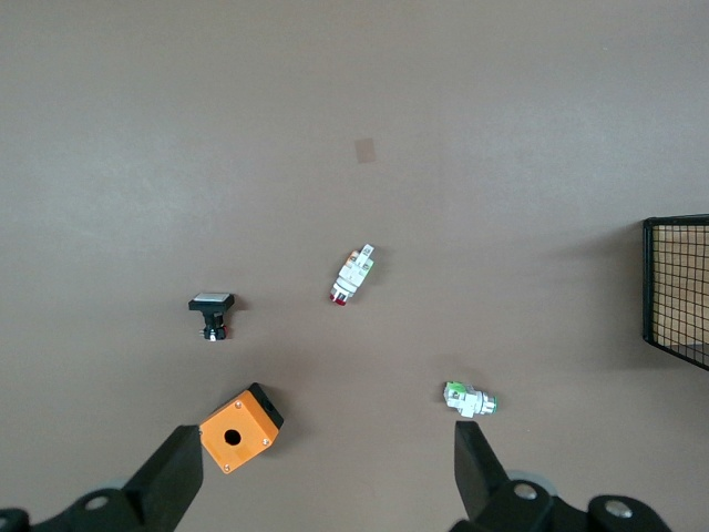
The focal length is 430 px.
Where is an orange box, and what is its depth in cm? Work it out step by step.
Location: (242, 429)
Edge pixels: (210, 452), (273, 406)
Apparent size = √((273 − 210)² + (452 − 406)²) = 78 px
Actual size ≈ 9.6 cm
Distance from the camera = focal length × actual size ÷ apparent size = 430 × 9.6 ÷ 78 = 52.9 cm
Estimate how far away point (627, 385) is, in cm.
55.6
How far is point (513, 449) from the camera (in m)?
0.579
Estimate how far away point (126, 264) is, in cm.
59.0
